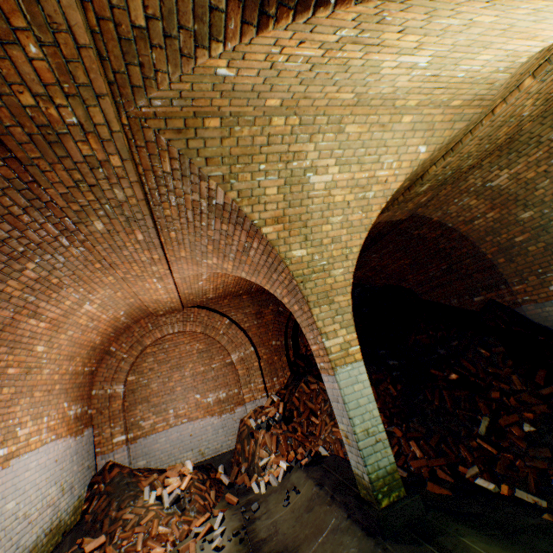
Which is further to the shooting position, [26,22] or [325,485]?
[325,485]

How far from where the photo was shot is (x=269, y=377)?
8.50m

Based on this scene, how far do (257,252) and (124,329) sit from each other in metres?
5.81

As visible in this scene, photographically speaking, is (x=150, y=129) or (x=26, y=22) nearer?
(x=26, y=22)

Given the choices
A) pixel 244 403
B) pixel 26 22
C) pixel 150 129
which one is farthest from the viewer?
pixel 244 403

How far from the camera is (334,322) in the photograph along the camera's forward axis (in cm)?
386

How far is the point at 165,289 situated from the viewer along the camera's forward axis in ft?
20.1

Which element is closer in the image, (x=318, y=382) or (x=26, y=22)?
(x=26, y=22)

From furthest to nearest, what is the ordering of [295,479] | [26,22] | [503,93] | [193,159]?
[295,479]
[503,93]
[193,159]
[26,22]

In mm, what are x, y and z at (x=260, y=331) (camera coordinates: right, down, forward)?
(-514, 1766, 8898)

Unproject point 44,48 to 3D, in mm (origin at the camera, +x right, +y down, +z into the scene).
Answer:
(-1341, -1316, 1598)

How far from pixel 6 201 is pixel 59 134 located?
3.55 feet

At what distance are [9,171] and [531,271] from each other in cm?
818

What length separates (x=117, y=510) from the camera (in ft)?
18.7

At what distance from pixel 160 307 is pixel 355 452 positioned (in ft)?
18.8

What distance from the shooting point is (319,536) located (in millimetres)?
3803

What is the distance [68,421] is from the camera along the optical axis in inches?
232

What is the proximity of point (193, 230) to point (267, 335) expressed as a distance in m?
5.65

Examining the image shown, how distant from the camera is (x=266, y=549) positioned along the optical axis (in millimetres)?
4047

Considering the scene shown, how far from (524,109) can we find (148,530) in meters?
8.96

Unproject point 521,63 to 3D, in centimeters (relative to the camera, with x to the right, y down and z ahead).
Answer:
(215, -187, 242)

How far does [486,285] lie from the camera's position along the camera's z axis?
650 centimetres

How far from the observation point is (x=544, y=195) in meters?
4.81
